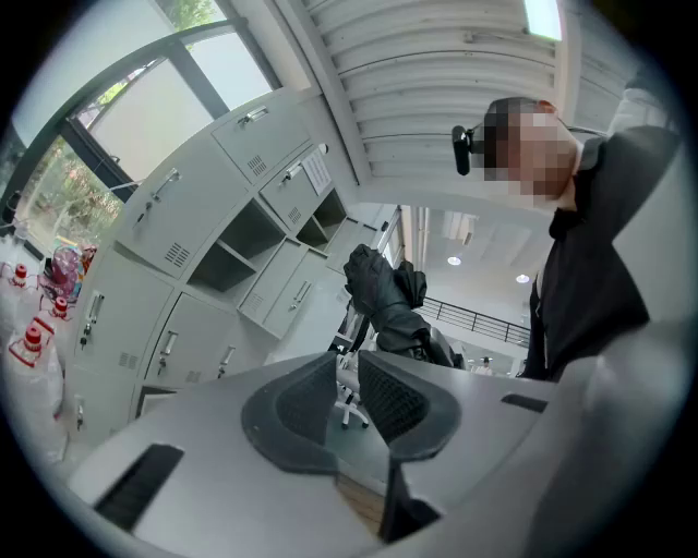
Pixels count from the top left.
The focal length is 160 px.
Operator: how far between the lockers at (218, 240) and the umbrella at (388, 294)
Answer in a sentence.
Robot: The distance is about 68cm.
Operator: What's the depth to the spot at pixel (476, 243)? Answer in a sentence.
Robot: The depth is 416cm.
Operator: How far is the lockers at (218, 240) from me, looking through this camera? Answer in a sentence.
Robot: The lockers at (218, 240) sits about 56cm away.
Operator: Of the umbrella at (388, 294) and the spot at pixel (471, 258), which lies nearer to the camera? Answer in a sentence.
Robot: It's the umbrella at (388, 294).
